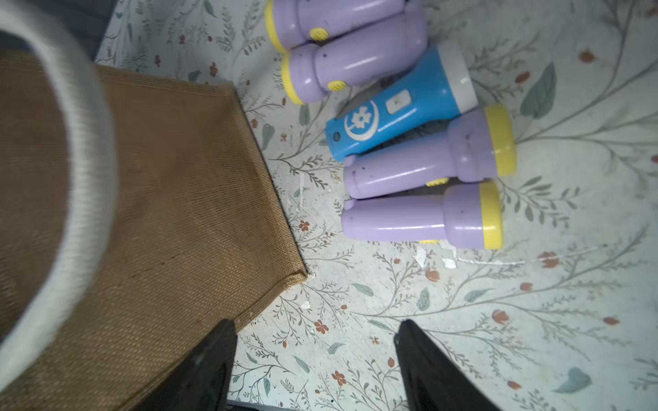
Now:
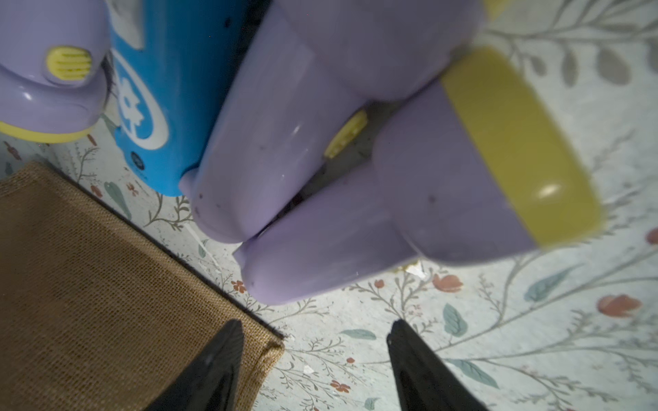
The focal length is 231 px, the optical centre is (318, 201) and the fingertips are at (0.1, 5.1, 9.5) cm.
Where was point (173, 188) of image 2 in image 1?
[339, 156]
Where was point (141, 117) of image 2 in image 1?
[362, 127]
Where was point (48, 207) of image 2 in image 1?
[224, 115]
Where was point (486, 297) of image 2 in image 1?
[447, 291]
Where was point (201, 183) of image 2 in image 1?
[367, 165]
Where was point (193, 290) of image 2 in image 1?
[273, 212]
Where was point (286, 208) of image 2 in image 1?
[394, 194]
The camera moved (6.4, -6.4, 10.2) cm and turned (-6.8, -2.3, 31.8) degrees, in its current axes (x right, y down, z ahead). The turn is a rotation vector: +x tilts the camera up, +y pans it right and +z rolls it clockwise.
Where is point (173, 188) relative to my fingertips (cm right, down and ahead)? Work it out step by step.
In image 1: (339, 156)
Lens distortion: small
Without the rotation = (339, 156) rotated by (6.8, 2.3, -31.8) degrees = (313, 121)
Parallax in x = 313 - 173 = 140 px
Pixels from centre = 313 - 318 = -5 px
Depth = (focal length · move right - pixels from centre · move ahead) / parallax = (231 · 6.4 - (-5) · 10.2) / 140 = (1478.4 - (-51)) / 140 = 1529.4 / 140 = 10.9 cm
Right of the camera = (x - centre x) · depth / focal length = (173 - 318) · 10.9 / 231 = -6.8 cm
Down from the camera = (y - centre y) · depth / focal length = (188 - 201) · 10.9 / 231 = -0.6 cm
From the fingertips = (right, down, depth) - fingertips = (-6.8, -0.6, 10.9) - (0.1, 5.1, 9.5) = (-6.9, -5.7, 1.4) cm
Between the fingers? no
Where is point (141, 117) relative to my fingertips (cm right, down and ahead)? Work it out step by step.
In image 1: (362, 127)
Lens distortion: small
Without the rotation = (362, 127) rotated by (6.8, 2.3, -31.8) degrees = (318, 81)
Parallax in x = 318 - 141 = 177 px
Pixels from centre = 318 - 318 = 0 px
Depth = (focal length · move right - pixels from centre · move ahead) / parallax = (231 · 6.4 - 0 · 10.2) / 177 = (1478.4 - 0) / 177 = 1478.4 / 177 = 8.4 cm
Right of the camera ≈ -6.4 cm
Down from the camera ≈ -2.8 cm
From the fingertips = (right, down, depth) - fingertips = (-6.4, -2.8, 8.4) - (0.1, 5.1, 9.5) = (-6.5, -7.9, -1.1) cm
Between the fingers? no
